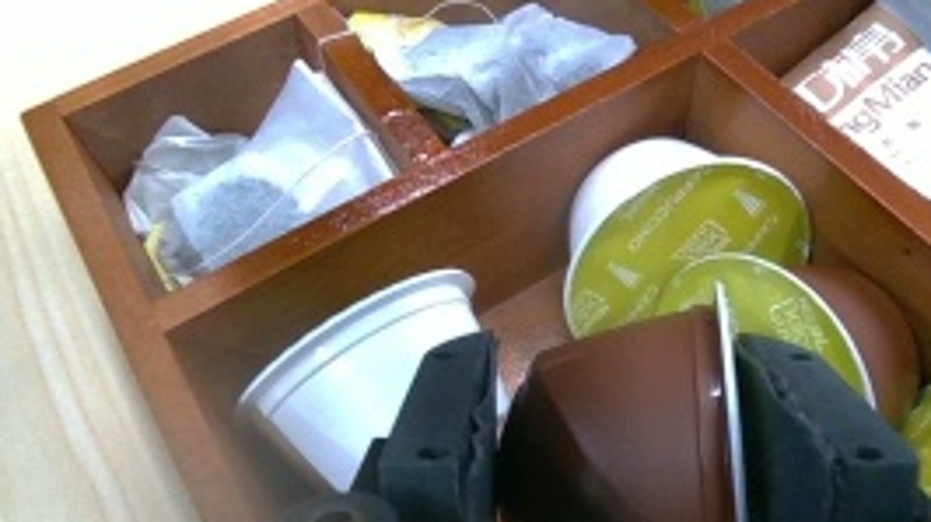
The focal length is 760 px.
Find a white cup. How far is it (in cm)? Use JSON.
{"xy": [358, 366], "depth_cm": 12.9}
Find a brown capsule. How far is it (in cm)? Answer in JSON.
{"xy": [631, 471], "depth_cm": 8.8}
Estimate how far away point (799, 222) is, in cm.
15.4
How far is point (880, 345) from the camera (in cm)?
13.3
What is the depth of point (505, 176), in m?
0.152
